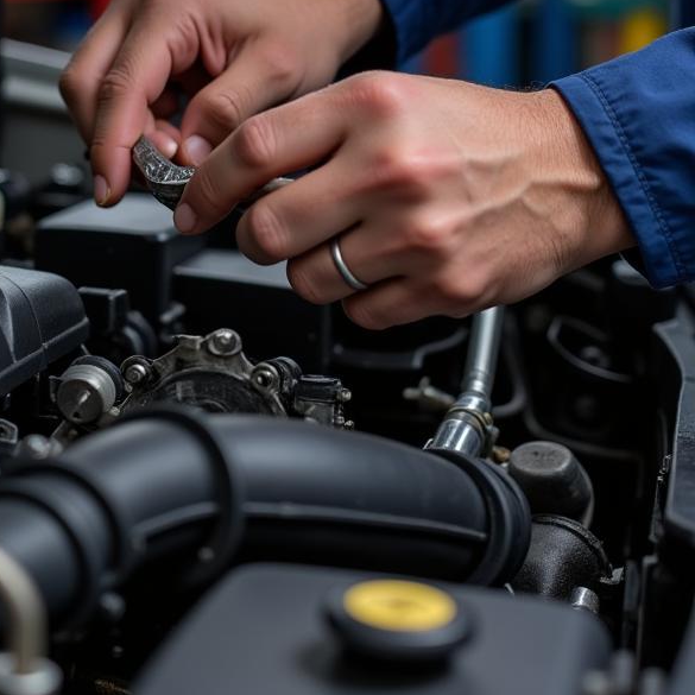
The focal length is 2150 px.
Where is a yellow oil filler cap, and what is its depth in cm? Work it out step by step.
Pixel: (398, 620)
Opposite edges: (324, 611), (472, 629)
Size in the image = √((472 − 324)² + (629 − 611)²) = 149 px
True size ≈ 5.3 cm
Depth = focal length × true size ÷ size in the image = 2150 × 5.3 ÷ 149 = 76.5 cm
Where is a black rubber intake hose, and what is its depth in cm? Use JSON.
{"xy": [250, 506], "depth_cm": 89.4}
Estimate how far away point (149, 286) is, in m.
1.217
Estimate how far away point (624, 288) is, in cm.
131.4
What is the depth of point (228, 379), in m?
1.068
